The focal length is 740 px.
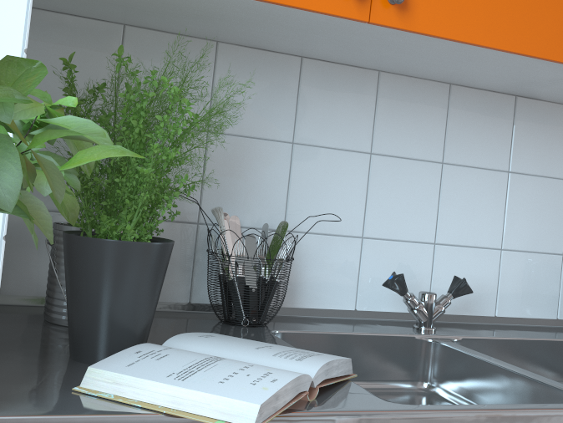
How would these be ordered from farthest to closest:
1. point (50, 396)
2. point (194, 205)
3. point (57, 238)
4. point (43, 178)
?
point (194, 205) → point (57, 238) → point (50, 396) → point (43, 178)

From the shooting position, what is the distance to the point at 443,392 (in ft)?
4.77

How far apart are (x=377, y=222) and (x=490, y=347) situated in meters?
0.35

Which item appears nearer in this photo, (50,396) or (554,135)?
(50,396)

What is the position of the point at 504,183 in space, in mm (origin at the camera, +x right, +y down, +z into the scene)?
(535, -67, 1759)

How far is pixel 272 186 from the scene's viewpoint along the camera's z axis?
1.55 metres

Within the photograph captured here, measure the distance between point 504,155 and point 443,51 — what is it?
0.48 meters

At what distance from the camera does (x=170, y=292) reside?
1.49 metres

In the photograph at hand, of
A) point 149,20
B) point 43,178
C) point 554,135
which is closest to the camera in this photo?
point 43,178

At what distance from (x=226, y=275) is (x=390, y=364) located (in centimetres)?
39

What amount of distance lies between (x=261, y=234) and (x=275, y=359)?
56 centimetres

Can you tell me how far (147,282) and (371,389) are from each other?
630mm

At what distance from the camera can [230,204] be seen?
59.9 inches

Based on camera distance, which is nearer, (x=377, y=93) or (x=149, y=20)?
(x=149, y=20)

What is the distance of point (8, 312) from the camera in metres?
1.30

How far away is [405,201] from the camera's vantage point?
5.46 ft

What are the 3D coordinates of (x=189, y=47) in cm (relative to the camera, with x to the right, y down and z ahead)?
(-18, -33, 147)

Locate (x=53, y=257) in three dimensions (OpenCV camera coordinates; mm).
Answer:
(-378, 77, 1244)

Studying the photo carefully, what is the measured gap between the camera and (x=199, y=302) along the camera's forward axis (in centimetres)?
151

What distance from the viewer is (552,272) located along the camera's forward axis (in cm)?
182

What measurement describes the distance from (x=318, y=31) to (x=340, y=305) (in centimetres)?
61

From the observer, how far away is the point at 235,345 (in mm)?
1016

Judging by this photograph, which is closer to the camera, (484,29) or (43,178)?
(43,178)
